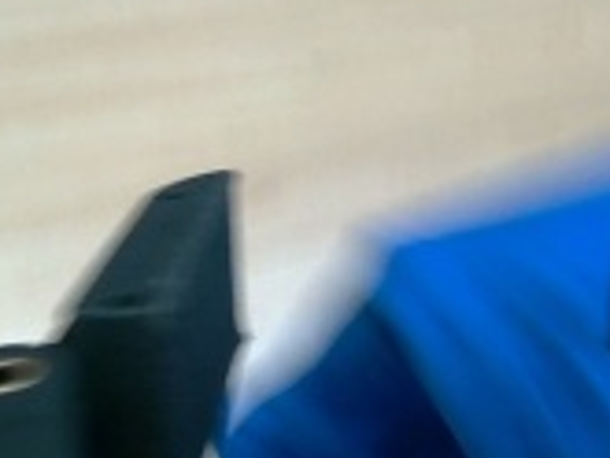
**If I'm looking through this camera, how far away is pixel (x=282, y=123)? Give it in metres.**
0.31

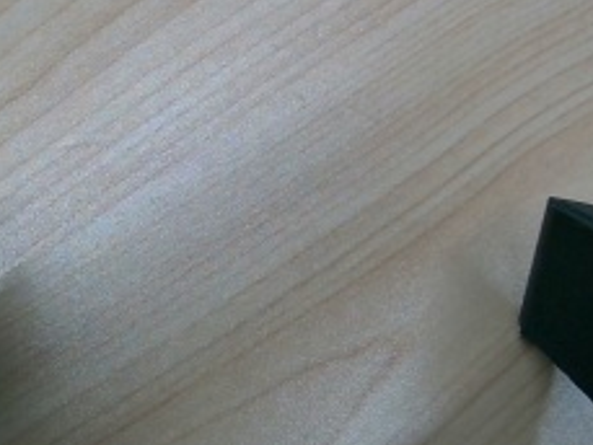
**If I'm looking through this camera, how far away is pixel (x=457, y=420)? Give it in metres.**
0.09

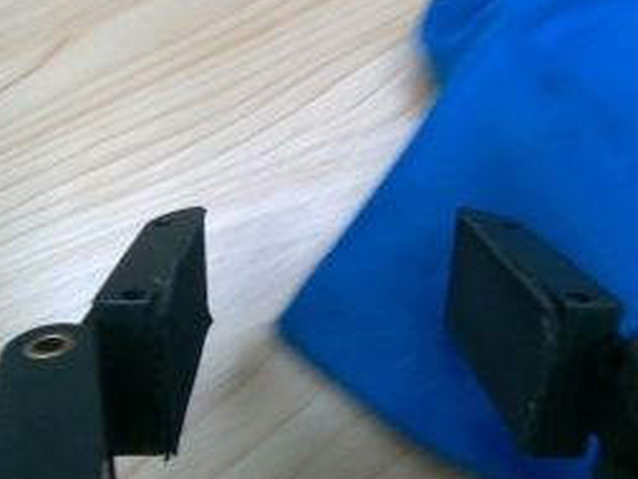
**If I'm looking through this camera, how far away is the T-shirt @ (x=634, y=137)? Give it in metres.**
0.13

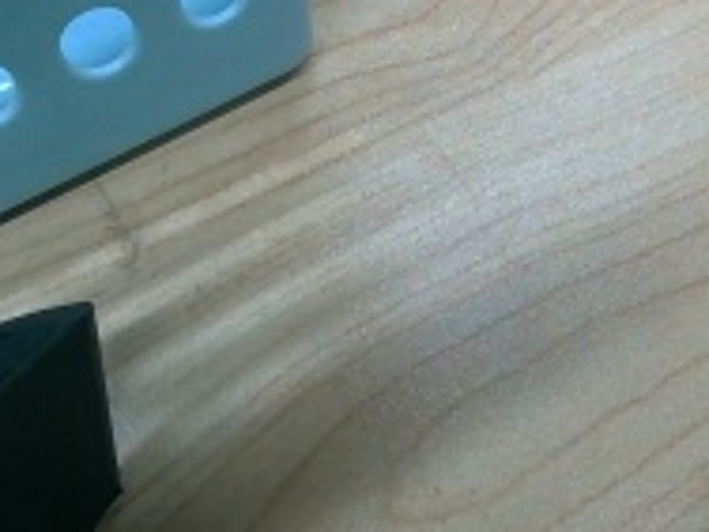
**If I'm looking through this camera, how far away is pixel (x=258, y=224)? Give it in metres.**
0.11

